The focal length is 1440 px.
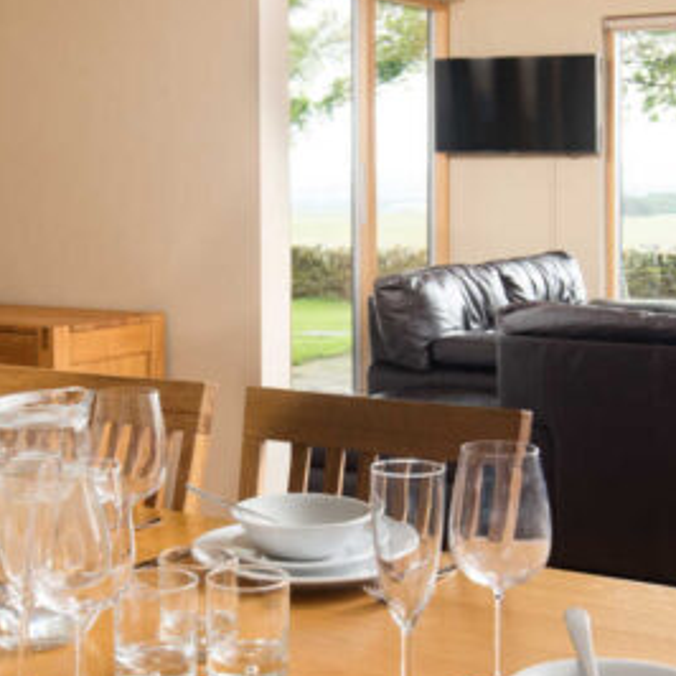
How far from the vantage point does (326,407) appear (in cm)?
209

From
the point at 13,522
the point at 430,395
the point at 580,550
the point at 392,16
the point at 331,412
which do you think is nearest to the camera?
the point at 13,522

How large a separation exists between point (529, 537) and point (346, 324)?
23.0ft

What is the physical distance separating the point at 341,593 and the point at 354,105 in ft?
22.2

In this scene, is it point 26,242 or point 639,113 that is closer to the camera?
point 26,242

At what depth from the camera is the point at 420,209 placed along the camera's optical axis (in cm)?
894

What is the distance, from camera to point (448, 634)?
143cm

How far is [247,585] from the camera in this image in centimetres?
130

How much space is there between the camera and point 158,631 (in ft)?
4.38

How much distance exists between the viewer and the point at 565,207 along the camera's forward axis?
352 inches

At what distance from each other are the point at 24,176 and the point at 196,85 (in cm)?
74

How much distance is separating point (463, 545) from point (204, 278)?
10.8 feet

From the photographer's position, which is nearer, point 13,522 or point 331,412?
point 13,522

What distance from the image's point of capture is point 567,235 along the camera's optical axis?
894 cm

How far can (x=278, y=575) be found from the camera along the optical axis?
1.31 metres

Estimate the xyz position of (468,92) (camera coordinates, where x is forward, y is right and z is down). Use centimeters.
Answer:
(885, 79, -148)

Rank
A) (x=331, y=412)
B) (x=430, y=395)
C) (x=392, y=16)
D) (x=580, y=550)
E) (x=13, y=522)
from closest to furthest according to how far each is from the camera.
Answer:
(x=13, y=522) → (x=331, y=412) → (x=580, y=550) → (x=430, y=395) → (x=392, y=16)

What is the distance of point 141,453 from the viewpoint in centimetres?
177

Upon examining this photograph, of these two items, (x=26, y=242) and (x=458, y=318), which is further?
(x=458, y=318)

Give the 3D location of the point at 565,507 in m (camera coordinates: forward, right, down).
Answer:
(4.17, 0.66, 0.49)

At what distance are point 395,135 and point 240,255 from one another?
439 cm

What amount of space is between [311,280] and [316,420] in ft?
19.6

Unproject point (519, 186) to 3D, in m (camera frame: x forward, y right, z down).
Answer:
(9.00, 1.13, -0.93)
